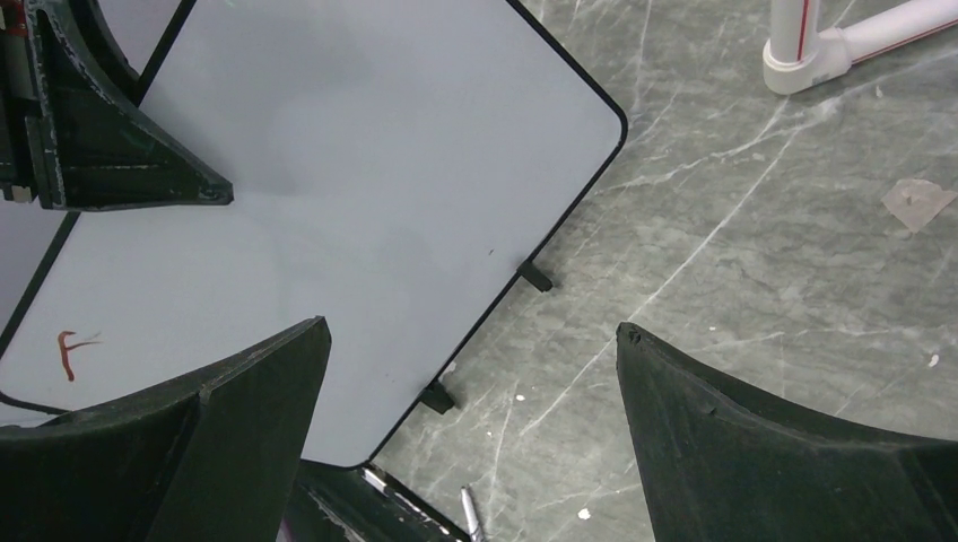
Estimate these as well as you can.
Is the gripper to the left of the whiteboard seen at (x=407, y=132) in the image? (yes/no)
No.
